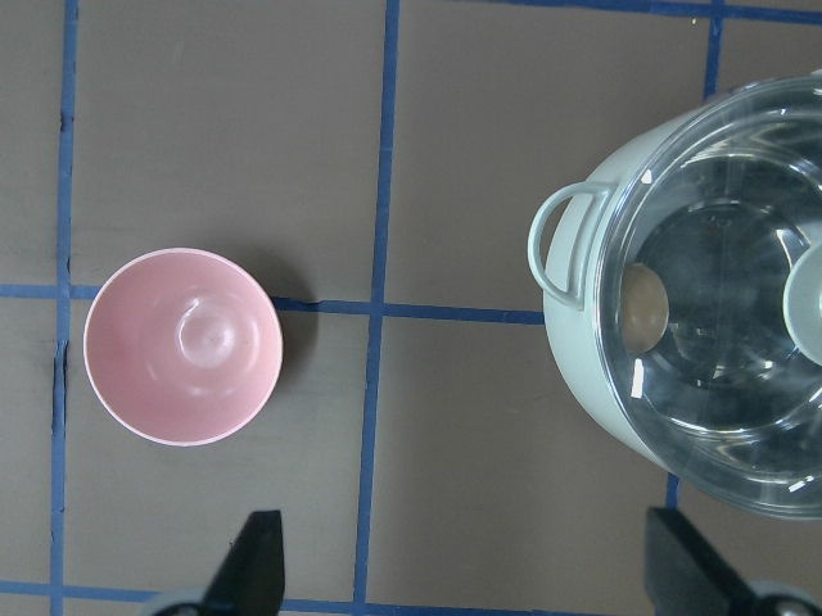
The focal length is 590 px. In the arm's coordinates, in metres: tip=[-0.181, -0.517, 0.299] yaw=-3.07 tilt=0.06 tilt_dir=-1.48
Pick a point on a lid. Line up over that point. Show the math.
Lid: at (709, 300)
Going straight down, the gripper lands at: (431, 365)
Error right in the picture ≈ 0.196 m
Error up in the picture ≈ 0.050 m
Picture right, in the arm's axes = (cos(yaw), sin(yaw)) = (cos(-3.07), sin(-3.07)) = (-0.997, -0.072)
Picture up, in the arm's axes = (-sin(yaw), cos(yaw)) = (0.072, -0.997)
Move = error right × picture right + error up × picture up = 0.196 × (-0.997, -0.072) + 0.050 × (0.072, -0.997) = (-0.192, -0.064) m
Target = tip + move = (-0.181, -0.517) + (-0.192, -0.064) = (-0.373, -0.581) m
Length of the move = √((-0.192)² + (-0.064)²) = 0.202 m
Lined up to begin with (within 0.02 m)? 0.202 ≥ 0.02, so no
